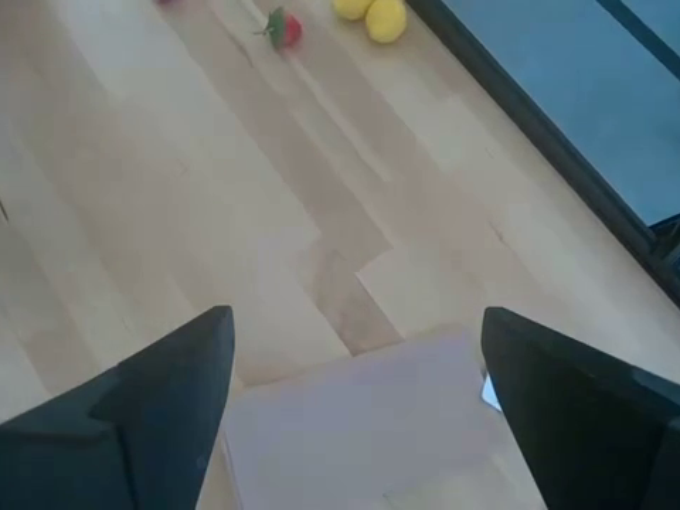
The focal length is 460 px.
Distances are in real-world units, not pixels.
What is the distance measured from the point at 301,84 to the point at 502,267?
11.12 inches

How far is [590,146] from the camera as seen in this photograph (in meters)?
1.519

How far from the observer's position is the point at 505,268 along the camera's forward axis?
1.484 ft

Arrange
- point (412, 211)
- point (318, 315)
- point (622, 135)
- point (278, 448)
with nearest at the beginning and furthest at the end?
point (278, 448) → point (318, 315) → point (412, 211) → point (622, 135)

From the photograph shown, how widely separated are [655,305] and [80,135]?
1.954 feet

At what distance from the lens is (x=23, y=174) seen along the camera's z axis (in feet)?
1.442

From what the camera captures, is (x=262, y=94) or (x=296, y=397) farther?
(x=262, y=94)

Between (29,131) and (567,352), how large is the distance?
0.534m

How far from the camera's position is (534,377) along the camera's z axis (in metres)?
0.086

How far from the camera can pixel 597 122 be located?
1.548 m

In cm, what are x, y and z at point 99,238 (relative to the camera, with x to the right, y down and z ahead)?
(-23.0, -1.6, 42.9)

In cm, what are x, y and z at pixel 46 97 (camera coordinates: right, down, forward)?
(-30.7, -16.5, 46.3)

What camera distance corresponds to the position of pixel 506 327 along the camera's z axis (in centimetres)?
9.6

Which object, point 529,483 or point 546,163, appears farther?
point 546,163

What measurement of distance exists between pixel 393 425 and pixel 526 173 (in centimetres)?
28.9

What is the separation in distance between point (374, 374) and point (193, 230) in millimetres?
218

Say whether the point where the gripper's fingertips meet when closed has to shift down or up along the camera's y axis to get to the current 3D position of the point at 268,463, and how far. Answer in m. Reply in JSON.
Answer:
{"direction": "down", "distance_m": 0.154}

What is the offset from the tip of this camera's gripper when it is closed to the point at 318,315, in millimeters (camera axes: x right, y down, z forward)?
(-28, 38, 317)

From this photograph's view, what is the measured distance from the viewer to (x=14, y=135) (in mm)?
449

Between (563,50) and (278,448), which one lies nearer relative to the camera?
(278,448)

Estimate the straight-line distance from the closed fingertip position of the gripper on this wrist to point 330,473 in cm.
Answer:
31.3

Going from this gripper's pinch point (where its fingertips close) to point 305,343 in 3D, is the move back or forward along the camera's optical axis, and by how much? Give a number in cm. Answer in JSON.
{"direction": "forward", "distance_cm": 30.9}

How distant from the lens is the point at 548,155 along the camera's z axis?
0.484m

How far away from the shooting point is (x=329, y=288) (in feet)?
1.425

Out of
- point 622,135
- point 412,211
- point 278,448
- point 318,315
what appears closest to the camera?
point 278,448

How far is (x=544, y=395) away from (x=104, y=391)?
0.240ft

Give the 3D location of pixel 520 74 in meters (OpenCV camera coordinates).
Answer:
(0.621, -0.622, 1.589)
